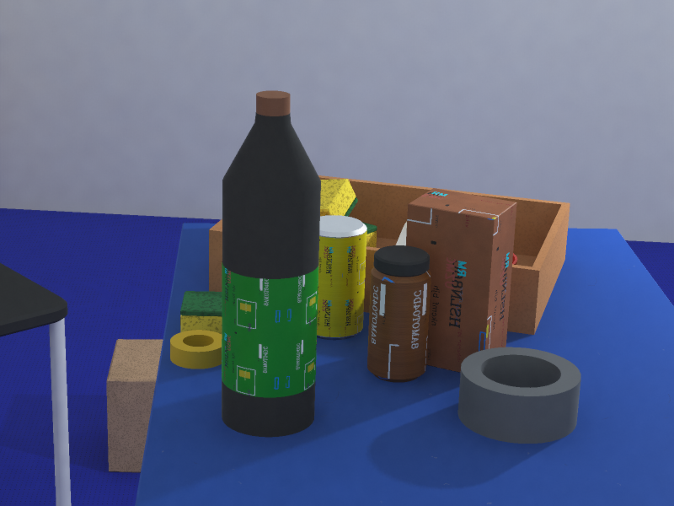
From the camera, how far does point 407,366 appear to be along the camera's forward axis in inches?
55.93

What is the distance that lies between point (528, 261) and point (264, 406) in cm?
58.4

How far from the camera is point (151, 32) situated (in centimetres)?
436.9

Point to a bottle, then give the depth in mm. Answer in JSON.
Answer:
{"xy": [270, 277], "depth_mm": 1257}

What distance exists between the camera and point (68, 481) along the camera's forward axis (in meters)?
2.704

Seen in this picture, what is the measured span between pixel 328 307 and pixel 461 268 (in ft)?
0.546

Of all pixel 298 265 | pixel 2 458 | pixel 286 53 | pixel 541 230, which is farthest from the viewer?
pixel 286 53

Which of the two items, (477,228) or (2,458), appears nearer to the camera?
(477,228)

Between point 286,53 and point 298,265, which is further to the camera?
point 286,53

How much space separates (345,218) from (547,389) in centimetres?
33.0

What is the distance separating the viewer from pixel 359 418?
1.351 m

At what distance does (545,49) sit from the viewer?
14.107 feet

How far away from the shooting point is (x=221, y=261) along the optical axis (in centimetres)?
163.9

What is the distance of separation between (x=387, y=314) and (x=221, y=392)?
0.180m

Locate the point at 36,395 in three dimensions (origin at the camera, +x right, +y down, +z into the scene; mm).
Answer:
(-694, 328, 3289)

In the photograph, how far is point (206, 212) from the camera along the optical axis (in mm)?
4549

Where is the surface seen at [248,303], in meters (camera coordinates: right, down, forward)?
(-0.078, 0.045, 1.269)

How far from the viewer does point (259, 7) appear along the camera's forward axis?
431.9 centimetres
